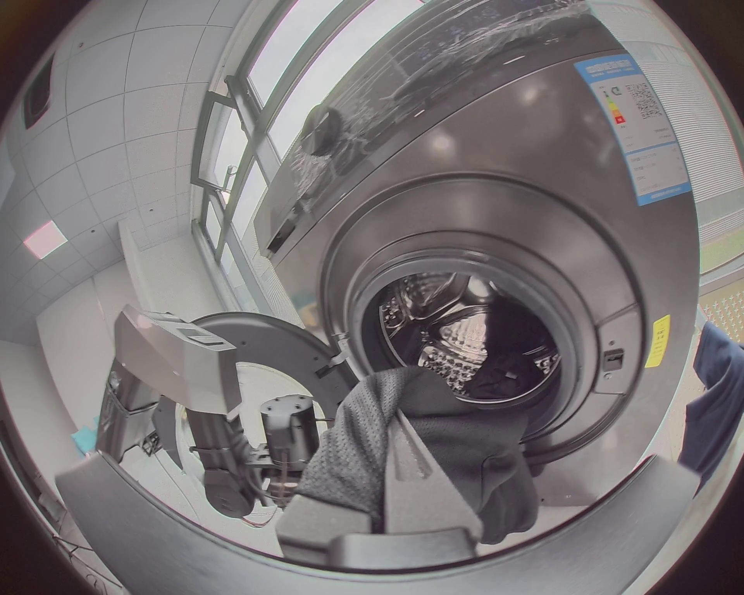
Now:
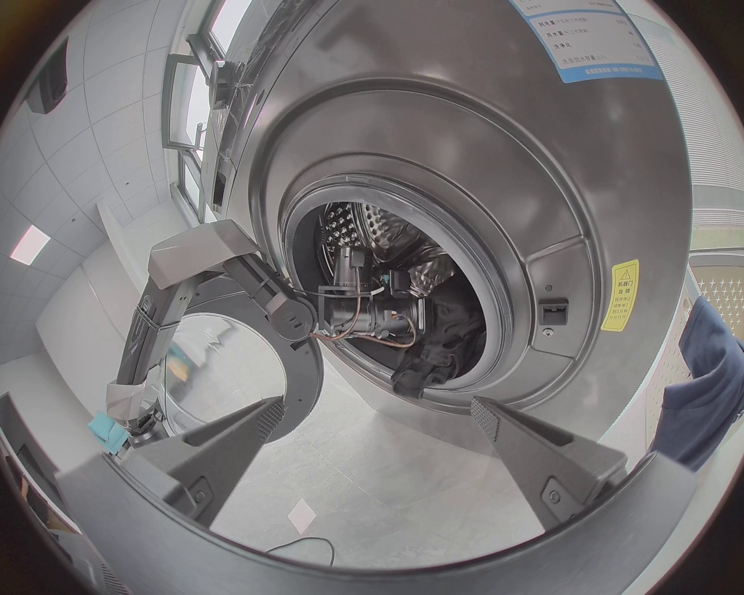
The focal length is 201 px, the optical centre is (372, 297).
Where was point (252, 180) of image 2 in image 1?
[337, 237]
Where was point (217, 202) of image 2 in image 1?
[272, 248]
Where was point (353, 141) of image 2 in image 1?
[473, 222]
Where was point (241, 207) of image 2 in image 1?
[307, 259]
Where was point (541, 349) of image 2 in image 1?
[600, 391]
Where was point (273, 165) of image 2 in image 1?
[367, 227]
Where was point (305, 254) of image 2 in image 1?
[370, 313]
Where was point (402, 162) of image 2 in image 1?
[515, 247]
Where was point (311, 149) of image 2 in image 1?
[422, 220]
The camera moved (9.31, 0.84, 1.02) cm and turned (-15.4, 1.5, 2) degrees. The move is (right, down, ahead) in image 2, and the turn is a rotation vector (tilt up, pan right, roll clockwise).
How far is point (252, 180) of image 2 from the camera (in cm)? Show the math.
Match in image 1: (337, 237)
Lens distortion: too large to triangulate
Depth by eye ≈ 20.8 cm
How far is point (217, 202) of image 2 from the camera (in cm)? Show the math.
Match in image 1: (272, 248)
Lens distortion: too large to triangulate
Depth by eye ≈ 30.7 cm
